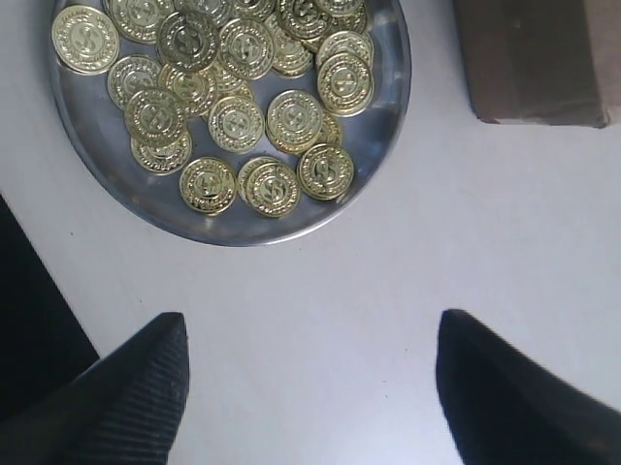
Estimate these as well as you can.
<question>Within 0.05 metres, is the end effector aimed at the silver plate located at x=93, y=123?
(A) Yes (B) No</question>
<answer>B</answer>
<question>can u tell if the gold coin located at x=84, y=36 is left or right of gripper
(A) right (B) left</question>
<answer>B</answer>
<question>How far do I need to slide sideways to line up with the stray coin located at x=208, y=186?
(A) right 0.06 metres (B) left 0.06 metres</question>
<answer>B</answer>
<question>What is the lateral distance, with direction, from the gripper tips to the brown cardboard box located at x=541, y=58?
(A) left 0.12 metres (B) right 0.12 metres</question>
<answer>B</answer>
